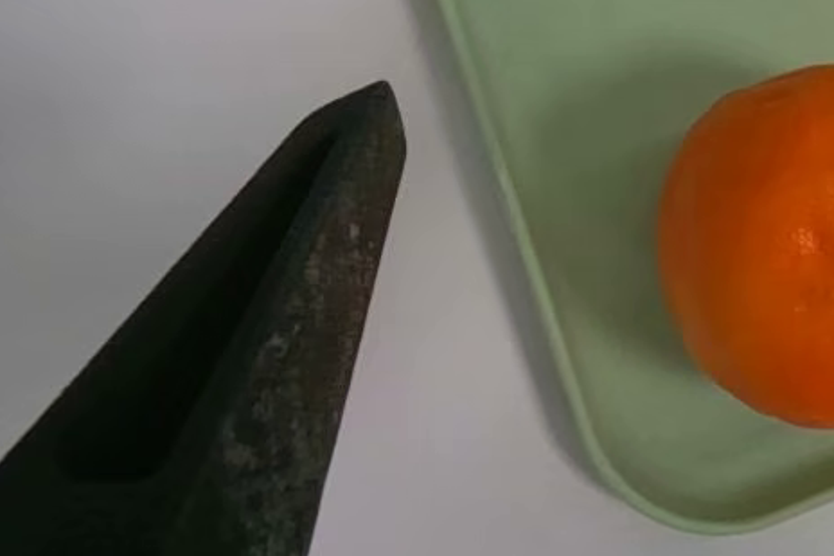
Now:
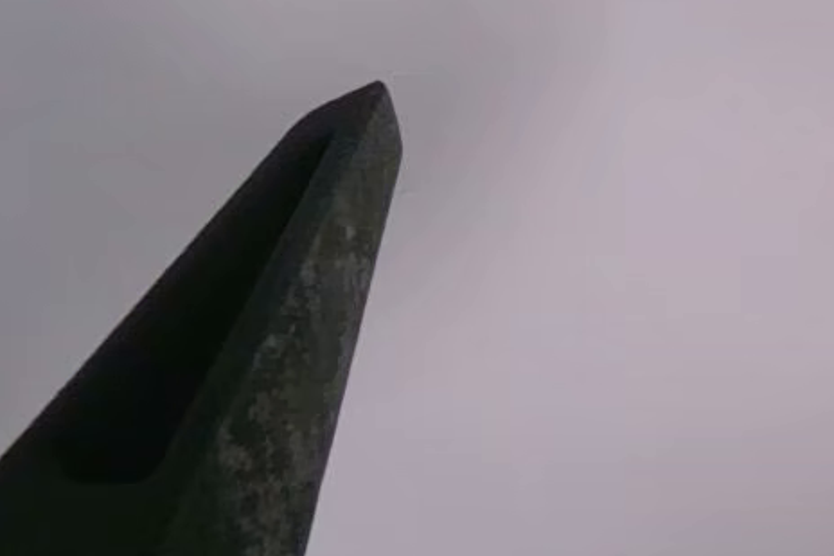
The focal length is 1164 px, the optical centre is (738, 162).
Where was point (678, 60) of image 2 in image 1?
[130, 137]
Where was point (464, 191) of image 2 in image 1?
out of view
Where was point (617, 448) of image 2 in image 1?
out of view
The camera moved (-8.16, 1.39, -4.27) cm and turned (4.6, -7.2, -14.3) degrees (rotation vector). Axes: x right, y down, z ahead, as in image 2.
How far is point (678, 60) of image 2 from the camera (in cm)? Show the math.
Same point in image 1: (130, 137)
Lens distortion: small
Corrected for the turn = (130, 137) rotated by (-4.6, 7.2, 14.3) degrees = (318, 105)
Shift in x = 318 - 678 = -360 px
Pixels from centre = 318 - 738 = -420 px
Depth = (focal length * move right - pixels from centre * move ahead) / shift = (1164 * (-8.16) - (-420) * (-4.27)) / (-360) = (-9498.24 - 1793.4) / (-360) = -11291.64 / (-360) = 31.4 cm
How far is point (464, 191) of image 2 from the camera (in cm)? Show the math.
Same point in image 1: out of view, so can't triangulate
Estimated depth ~ 30.1 cm
